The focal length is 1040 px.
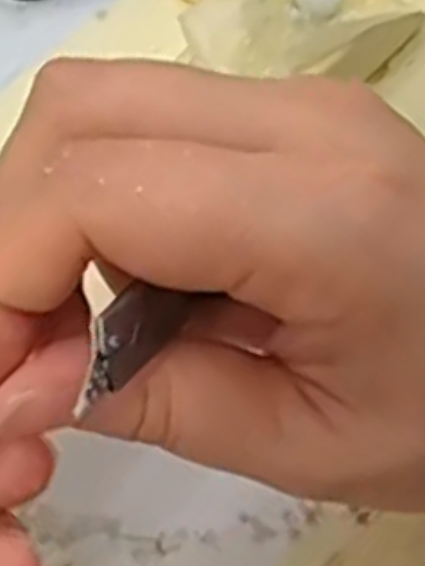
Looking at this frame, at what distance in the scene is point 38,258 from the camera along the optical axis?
5.97 inches

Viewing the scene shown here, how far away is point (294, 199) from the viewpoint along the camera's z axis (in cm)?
15.0

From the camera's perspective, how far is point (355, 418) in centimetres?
17.3

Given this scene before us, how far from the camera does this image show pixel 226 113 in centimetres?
16.2

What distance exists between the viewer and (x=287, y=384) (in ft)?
0.575

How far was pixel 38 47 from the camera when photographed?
0.964ft

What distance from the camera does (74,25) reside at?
0.977 ft

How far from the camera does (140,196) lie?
147mm

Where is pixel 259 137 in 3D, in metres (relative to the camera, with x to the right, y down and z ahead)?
(0.007, -0.023, 0.160)

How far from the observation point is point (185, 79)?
166 millimetres
